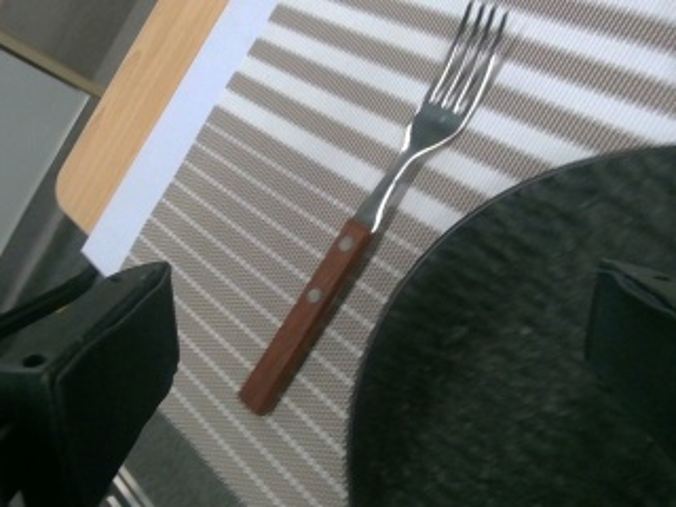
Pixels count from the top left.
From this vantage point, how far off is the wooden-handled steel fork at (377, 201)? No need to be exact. 8 inches, roughly.
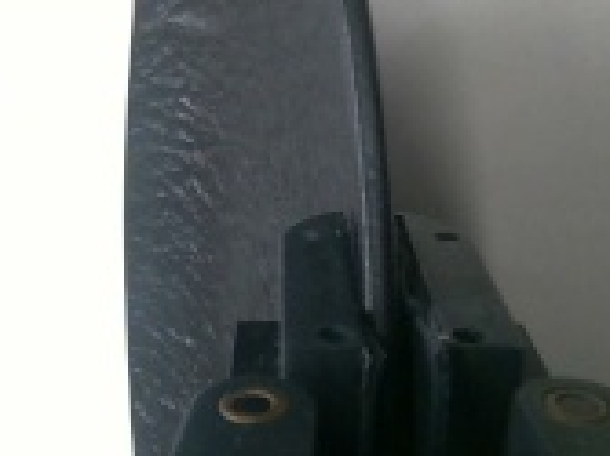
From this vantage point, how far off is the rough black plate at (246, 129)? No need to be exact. 7 inches, roughly.
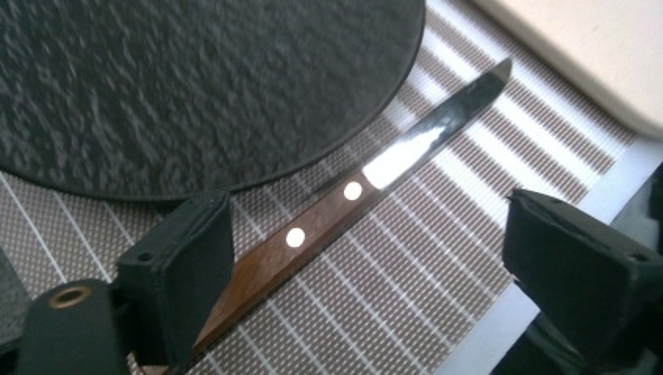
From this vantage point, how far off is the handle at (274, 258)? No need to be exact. 5 inches, roughly.
